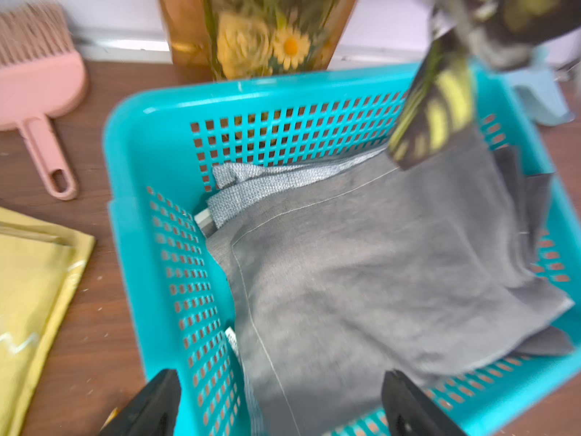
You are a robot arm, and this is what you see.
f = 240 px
(1) Give the depth of the point at column 446, row 29 relative to the camera.
Solution: 0.103 metres.
(2) Estimate the camera's range to the point at column 108, row 415.
Solution: 0.191 metres.
(3) How much larger is the depth of the point at column 568, row 68 than that of the point at column 550, row 347?
Solution: 0.300 metres.
